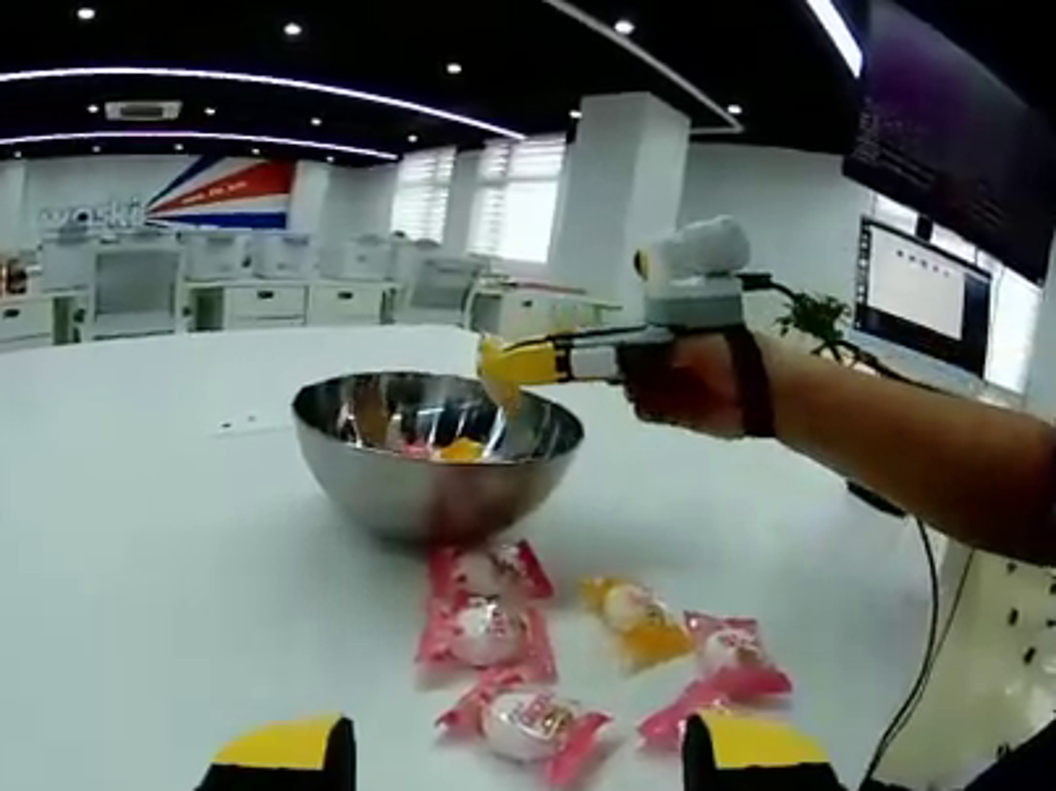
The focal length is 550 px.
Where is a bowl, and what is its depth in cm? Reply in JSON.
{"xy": [360, 423], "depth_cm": 41.8}
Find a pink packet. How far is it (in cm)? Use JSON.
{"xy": [732, 656], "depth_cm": 27.2}
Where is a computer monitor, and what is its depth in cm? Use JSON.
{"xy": [926, 302], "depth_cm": 79.5}
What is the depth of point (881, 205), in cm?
363.2
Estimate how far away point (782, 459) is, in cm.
71.2
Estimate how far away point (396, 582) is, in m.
0.33
